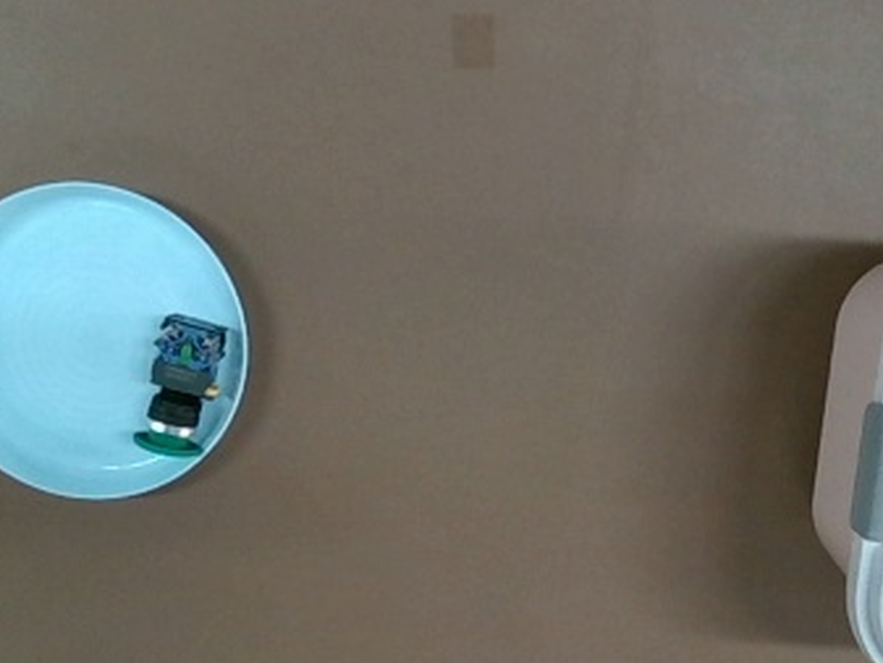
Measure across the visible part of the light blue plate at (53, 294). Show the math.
Real size ≈ 18.3 cm
Edge pixels: (86, 184), (86, 496)
Apparent size = 496 - 184 = 312 px
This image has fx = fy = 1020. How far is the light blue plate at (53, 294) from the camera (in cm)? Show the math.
Depth = focal length · real size / apparent size = 1020 · 18.3 / 312 = 59.8 cm
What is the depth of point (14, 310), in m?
0.596
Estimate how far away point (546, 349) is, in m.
0.612
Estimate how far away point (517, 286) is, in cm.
60.4
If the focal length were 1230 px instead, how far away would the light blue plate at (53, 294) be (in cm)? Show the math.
Depth = focal length · real size / apparent size = 1230 · 18.3 / 312 = 72.1 cm
